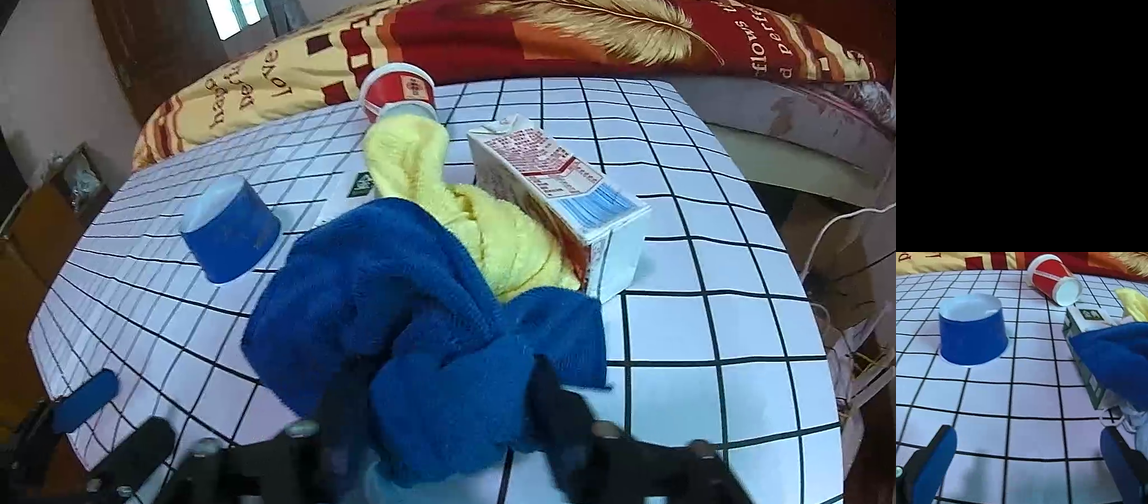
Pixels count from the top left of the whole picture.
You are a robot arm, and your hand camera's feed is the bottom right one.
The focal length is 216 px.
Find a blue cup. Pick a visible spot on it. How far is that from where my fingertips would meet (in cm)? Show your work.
Where the fingertips would meet: pixel (1026, 427), depth ~ 13.1 cm
Blue cup: pixel (970, 332), depth ~ 20.1 cm
Ahead = object depth - fingertip depth = 20.1 - 13.1 = 7.0 cm
Right of the fingertips ~ -5.3 cm
Down from the fingertips ~ -7.2 cm
Straight-line distance = sqrt(ahead**2 + right**2 + down**2) = sqrt(7.0**2 + (-5.3)**2 + (-7.2)**2) = 11.4 cm
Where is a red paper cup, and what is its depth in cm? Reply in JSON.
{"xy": [1055, 279], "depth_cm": 30.4}
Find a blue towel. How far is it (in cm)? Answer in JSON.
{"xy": [1131, 360], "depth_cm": 16.3}
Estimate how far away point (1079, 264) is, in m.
0.464
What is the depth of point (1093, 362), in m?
0.177
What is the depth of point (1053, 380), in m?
0.214
